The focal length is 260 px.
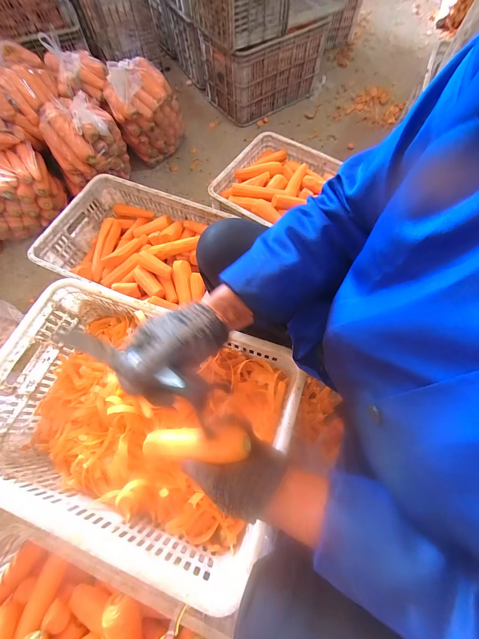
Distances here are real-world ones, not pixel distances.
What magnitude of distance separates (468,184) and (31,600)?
86.6cm

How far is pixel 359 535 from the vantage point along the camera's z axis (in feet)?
0.801

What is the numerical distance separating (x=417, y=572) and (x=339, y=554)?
0.063 m

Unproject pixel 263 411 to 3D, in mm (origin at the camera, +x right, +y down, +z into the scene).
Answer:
(51, 197, 547)

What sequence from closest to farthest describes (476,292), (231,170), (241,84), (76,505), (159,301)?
(476,292) → (76,505) → (159,301) → (231,170) → (241,84)

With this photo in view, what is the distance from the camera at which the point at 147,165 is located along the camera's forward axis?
4.087ft

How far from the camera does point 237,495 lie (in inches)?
10.69

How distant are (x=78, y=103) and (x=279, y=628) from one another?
144.2 centimetres

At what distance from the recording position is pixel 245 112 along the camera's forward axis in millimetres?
1291

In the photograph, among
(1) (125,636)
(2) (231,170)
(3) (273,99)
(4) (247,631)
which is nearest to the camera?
(4) (247,631)

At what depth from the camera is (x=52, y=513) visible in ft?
1.448

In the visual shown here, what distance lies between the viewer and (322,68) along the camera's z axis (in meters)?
1.370

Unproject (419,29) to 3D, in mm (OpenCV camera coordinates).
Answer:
(1213, -1950, 1731)

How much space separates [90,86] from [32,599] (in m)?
1.681

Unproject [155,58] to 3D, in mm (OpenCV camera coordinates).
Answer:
(-573, -1781, 1758)

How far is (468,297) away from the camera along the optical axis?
16.7 cm

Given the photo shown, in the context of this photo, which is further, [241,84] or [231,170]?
[241,84]

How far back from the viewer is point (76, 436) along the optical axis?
1.923 ft

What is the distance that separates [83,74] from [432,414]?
1660 millimetres

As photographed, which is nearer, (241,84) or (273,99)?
(241,84)

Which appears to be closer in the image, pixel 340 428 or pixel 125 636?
pixel 125 636

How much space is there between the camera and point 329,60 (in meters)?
1.513

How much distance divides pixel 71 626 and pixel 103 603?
5.9 cm
